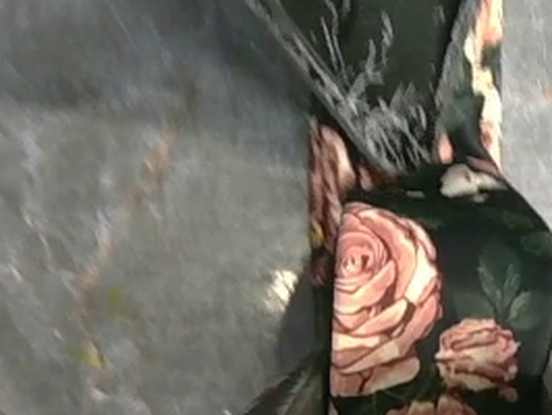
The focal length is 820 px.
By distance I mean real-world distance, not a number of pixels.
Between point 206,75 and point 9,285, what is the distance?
2.35 inches

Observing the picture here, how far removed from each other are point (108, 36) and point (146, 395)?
0.08m

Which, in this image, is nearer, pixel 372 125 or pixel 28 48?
pixel 372 125

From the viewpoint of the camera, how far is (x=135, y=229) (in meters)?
0.18

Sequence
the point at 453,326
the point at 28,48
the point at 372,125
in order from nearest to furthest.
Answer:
the point at 453,326, the point at 372,125, the point at 28,48

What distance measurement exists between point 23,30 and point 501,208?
109 millimetres

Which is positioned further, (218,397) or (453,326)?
(218,397)

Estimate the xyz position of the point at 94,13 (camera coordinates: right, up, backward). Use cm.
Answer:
(-3.8, 4.1, -19.0)

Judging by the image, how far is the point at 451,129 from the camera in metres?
0.17

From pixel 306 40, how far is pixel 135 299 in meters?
0.06

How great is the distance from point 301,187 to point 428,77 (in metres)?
0.04

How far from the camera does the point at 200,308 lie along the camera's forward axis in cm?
17.4

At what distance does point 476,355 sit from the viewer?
132mm

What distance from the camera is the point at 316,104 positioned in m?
0.18

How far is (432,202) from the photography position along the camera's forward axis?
0.476ft

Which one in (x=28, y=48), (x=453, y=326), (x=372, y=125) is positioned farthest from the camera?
(x=28, y=48)

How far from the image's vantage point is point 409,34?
0.504ft

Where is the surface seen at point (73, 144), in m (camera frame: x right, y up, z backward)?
(-0.041, 0.013, -0.182)

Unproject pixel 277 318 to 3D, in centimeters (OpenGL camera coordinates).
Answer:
(0.1, -2.4, -17.5)

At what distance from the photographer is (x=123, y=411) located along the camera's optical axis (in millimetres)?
168

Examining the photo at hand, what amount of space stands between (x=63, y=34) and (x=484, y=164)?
0.308 feet

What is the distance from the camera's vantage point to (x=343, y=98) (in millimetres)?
161

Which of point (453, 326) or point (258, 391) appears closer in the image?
point (453, 326)
